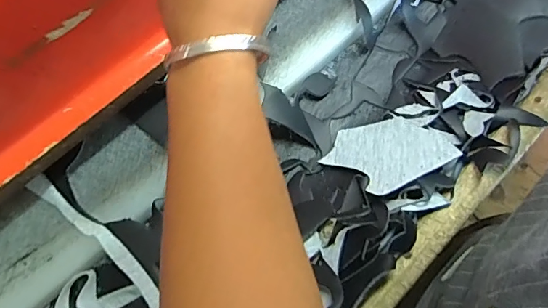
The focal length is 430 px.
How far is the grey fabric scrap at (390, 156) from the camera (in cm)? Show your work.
Edge pixels: (319, 161), (461, 152)
Physical size ≈ 15.6 cm
Apparent size = sqrt((461 - 319)^2 + (161 - 152)^2) = 142 px
Distance from the camera = focal length * physical size / apparent size = 430 * 15.6 / 142 = 47.2 cm
